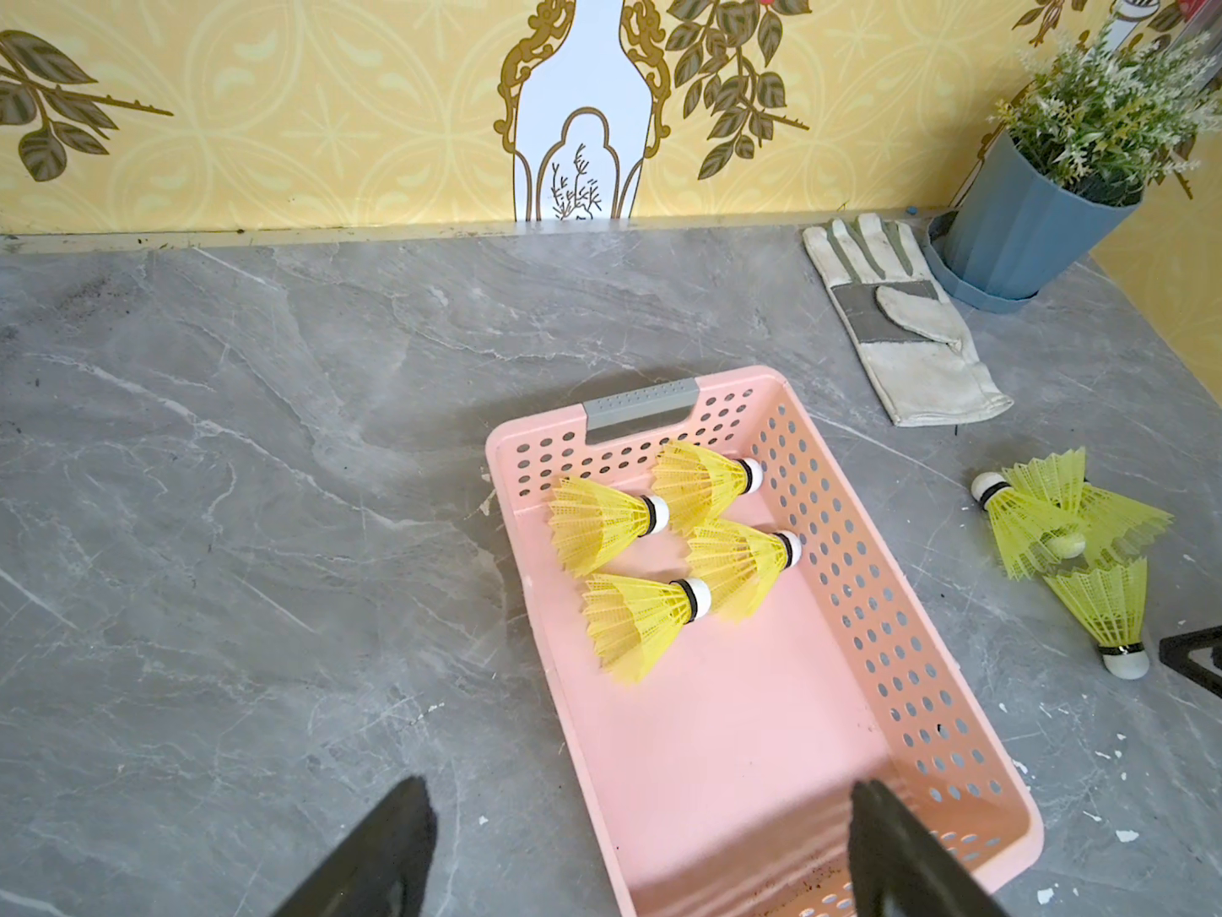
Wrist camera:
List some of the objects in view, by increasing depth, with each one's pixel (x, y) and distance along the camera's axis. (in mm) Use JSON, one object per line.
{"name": "yellow shuttlecock", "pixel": [632, 622], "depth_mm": 337}
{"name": "yellow shuttlecock", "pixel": [592, 523], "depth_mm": 356}
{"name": "yellow shuttlecock", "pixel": [740, 565], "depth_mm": 366}
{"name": "yellow shuttlecock", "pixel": [698, 484], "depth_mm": 388}
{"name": "yellow shuttlecock", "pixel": [1119, 528], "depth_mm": 430}
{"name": "yellow shuttlecock", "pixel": [1027, 529], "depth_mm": 438}
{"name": "yellow shuttlecock", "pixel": [1058, 480], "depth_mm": 446}
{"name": "blue flower pot", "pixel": [1014, 230], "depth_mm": 537}
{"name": "white gray glove", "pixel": [916, 350], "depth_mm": 546}
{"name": "blue plant saucer", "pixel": [961, 290], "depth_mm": 592}

